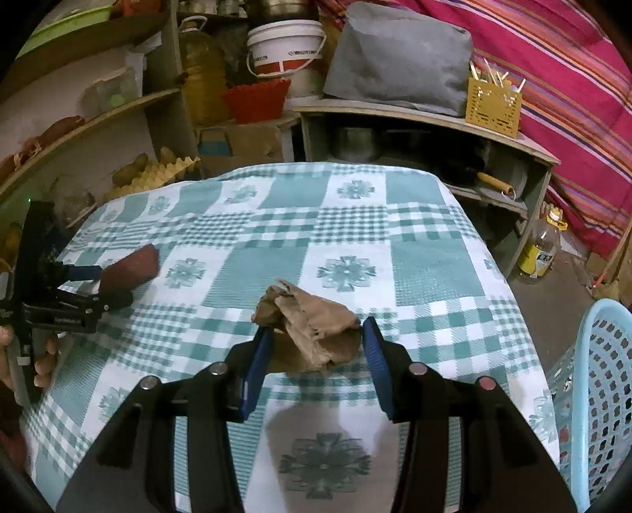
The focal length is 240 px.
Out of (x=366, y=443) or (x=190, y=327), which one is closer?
(x=366, y=443)

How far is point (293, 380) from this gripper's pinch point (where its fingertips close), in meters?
0.045

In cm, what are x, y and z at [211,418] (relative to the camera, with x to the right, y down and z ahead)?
(-2.8, 4.2, 5.0)

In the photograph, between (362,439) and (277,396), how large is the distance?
58 millimetres

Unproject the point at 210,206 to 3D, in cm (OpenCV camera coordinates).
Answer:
(-15.0, -7.5, 31.6)

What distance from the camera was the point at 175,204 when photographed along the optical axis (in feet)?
1.097

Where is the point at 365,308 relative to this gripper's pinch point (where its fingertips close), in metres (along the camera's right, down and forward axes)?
(0.035, 0.000, 0.048)

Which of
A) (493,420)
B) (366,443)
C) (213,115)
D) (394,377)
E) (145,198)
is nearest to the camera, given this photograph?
(493,420)

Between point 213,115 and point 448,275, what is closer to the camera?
point 448,275

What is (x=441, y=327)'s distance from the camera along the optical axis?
156 millimetres

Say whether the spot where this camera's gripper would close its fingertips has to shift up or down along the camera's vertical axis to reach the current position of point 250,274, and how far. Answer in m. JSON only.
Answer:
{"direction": "up", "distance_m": 0.023}

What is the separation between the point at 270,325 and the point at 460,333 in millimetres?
133

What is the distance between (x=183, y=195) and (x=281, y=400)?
1.137 ft

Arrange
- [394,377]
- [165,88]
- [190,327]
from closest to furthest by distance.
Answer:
[394,377], [190,327], [165,88]

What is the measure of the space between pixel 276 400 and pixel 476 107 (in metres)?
0.713

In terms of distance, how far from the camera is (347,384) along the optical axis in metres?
0.135

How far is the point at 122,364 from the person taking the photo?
14.2cm

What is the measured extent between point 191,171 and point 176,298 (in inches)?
25.31

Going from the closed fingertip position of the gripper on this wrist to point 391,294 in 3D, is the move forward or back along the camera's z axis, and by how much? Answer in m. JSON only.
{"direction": "forward", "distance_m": 0.055}

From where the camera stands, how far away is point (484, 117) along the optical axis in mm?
433

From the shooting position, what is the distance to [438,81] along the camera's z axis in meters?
0.463

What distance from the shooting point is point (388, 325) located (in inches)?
6.46

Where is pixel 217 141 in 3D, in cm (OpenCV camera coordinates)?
(-31.1, -36.9, 64.8)

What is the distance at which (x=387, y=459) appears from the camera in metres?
0.096

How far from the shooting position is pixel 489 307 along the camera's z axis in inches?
6.23

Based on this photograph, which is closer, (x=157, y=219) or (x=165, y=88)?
(x=157, y=219)

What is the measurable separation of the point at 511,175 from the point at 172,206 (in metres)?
0.846
